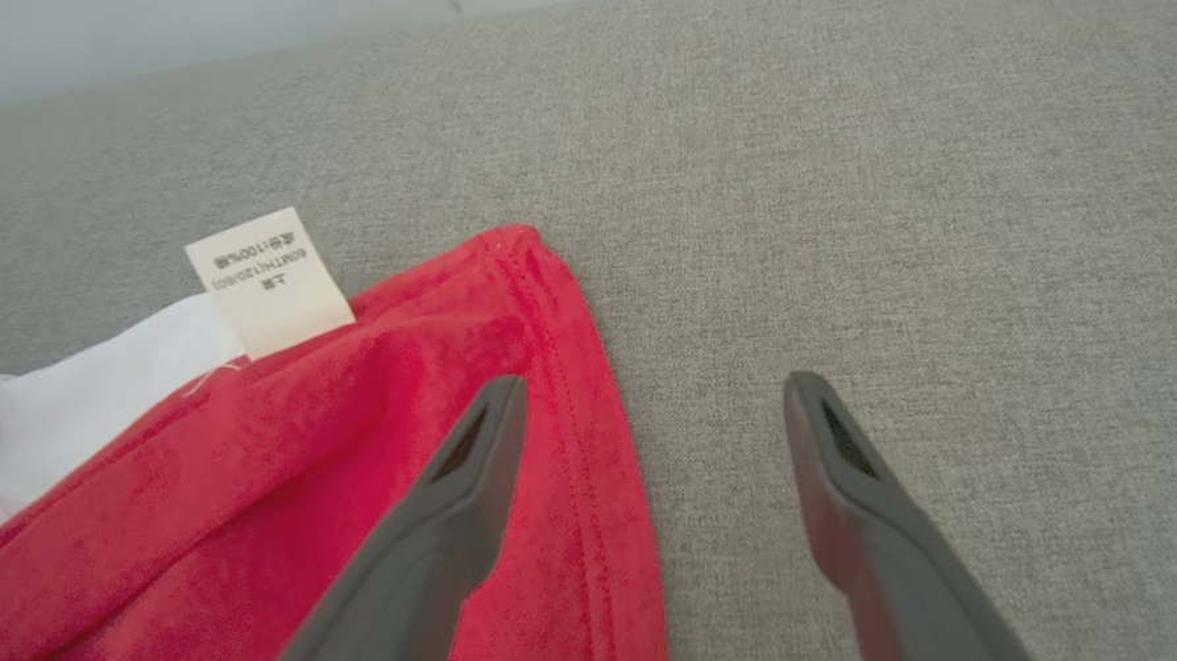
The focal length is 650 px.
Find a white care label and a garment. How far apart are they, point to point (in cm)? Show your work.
White care label: at (256, 262), depth ≈ 15.8 cm
Garment: at (57, 644), depth ≈ 13.8 cm
Gap across the image ≈ 9.4 cm
Depth gap = 15.8 - 13.8 = 2.0 cm
Distance = sqrt(gap across the image^2 + depth gap^2) = sqrt(9.4^2 + 2.0^2) = 9.6 cm
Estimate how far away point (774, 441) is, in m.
0.164
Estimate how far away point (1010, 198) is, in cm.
18.8
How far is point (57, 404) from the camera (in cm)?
18.7
